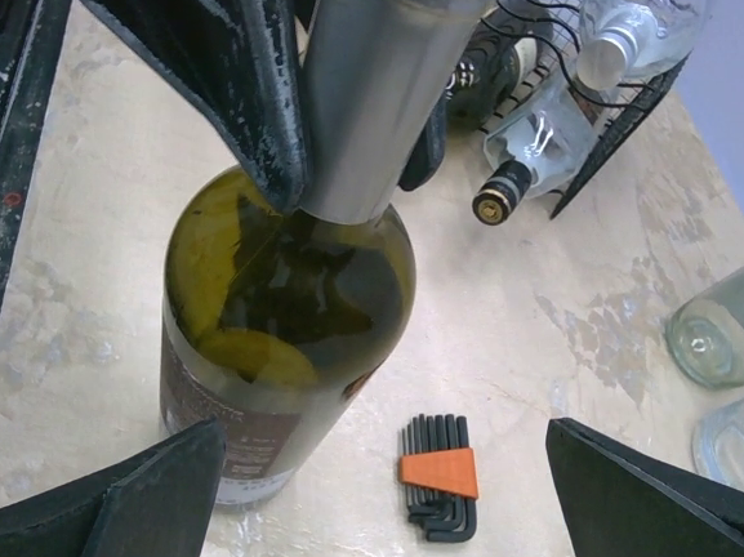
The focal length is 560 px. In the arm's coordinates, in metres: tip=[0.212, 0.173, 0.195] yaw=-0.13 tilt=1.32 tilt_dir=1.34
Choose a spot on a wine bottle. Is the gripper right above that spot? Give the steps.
Wine bottle: pixel (286, 284)
Spot straight below the gripper: (256, 541)
Offset right in the image ≈ -0.034 m (as if seen from straight overhead; perspective puts the point's pixel right of the landing spot)
Offset up in the image ≈ 0.025 m
Image right, in the arm's axes = (cos(yaw), sin(yaw)) = (cos(-0.13), sin(-0.13)) = (0.992, -0.130)
Image up, in the arm's axes = (-sin(yaw), cos(yaw)) = (0.130, 0.992)
Move = offset right * image right + offset up * image up = -0.034 * (0.992, -0.130) + 0.025 * (0.130, 0.992) = (-0.030, 0.029) m
Target = tip + move = (0.212, 0.173) + (-0.030, 0.029) = (0.182, 0.202) m
Length of the move = sqrt((-0.030)^2 + 0.029^2) = 0.042 m
Lined up (within 0.02 m)? 0.042 >= 0.02, so no
